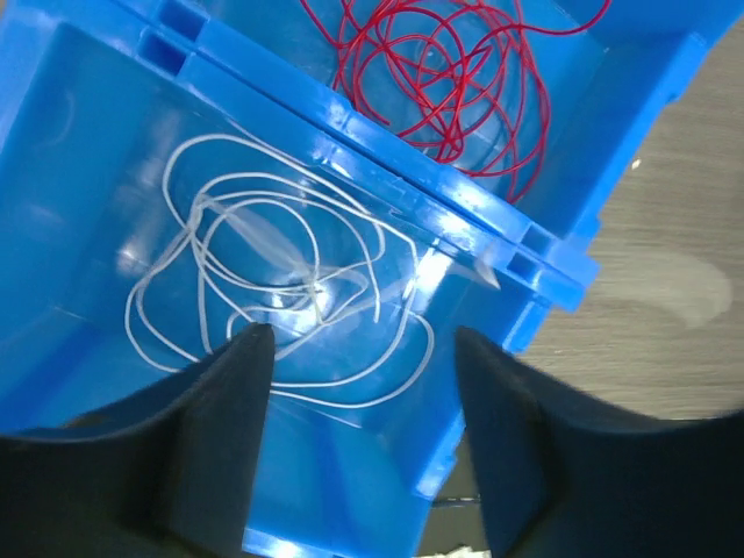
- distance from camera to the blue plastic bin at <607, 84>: 255 millimetres
